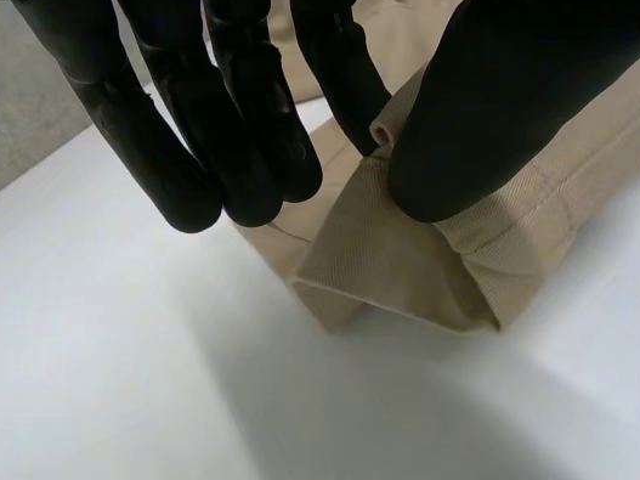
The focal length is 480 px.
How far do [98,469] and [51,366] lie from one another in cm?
8.6

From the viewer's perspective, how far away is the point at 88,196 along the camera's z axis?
411 millimetres

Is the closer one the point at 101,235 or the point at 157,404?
the point at 157,404

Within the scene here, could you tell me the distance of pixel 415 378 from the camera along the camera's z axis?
16.1 centimetres

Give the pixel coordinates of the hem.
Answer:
[402, 265]

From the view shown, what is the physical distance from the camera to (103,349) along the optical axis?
0.244 metres

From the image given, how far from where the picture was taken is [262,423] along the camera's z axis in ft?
0.571

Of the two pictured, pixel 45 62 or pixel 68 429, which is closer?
pixel 68 429

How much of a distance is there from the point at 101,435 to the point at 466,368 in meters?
0.156

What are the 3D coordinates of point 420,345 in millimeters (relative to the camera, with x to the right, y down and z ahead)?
(35, 37, 169)

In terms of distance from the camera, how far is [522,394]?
0.142m

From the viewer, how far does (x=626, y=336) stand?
141 mm

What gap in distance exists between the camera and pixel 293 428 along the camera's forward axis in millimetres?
168

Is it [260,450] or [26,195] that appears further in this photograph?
[26,195]

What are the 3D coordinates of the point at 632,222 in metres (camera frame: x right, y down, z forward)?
(0.106, -0.006, 0.164)

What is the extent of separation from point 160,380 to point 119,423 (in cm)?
2.4

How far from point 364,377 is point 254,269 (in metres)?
0.090

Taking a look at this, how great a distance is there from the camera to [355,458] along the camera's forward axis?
0.152 m
